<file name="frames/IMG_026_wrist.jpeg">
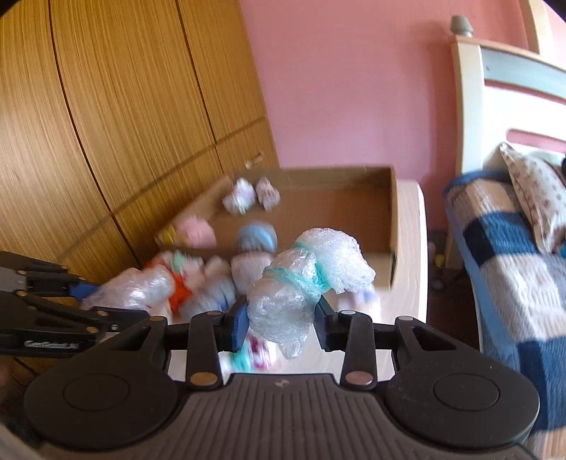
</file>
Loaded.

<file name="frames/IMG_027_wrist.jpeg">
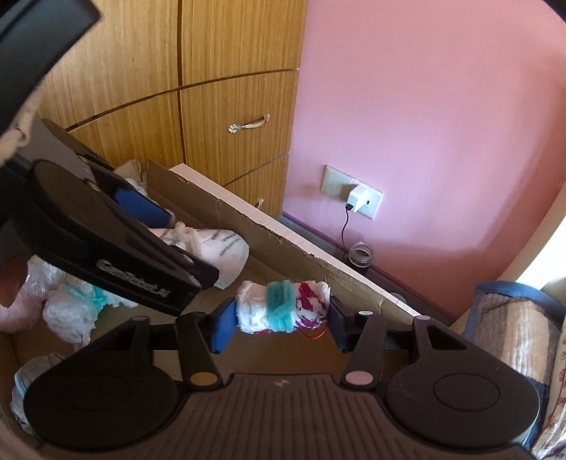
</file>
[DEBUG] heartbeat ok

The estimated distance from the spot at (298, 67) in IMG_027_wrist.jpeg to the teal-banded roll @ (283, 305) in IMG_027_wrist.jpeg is 58 cm.
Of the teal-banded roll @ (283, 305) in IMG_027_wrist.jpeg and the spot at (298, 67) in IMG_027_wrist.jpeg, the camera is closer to the teal-banded roll @ (283, 305) in IMG_027_wrist.jpeg.
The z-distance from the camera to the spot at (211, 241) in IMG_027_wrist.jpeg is 17 cm.
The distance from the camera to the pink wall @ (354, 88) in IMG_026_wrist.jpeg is 66 cm.
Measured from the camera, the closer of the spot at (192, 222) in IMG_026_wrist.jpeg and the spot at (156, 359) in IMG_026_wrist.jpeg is the spot at (156, 359) in IMG_026_wrist.jpeg.
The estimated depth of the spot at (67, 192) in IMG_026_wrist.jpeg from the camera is 31 cm.
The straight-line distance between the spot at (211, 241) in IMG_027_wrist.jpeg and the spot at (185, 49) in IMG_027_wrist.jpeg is 31 cm.
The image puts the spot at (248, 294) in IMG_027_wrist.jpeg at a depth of 13 cm.
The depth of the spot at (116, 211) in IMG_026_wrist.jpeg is 41 cm.
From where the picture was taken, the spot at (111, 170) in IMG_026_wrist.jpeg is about 38 cm away.
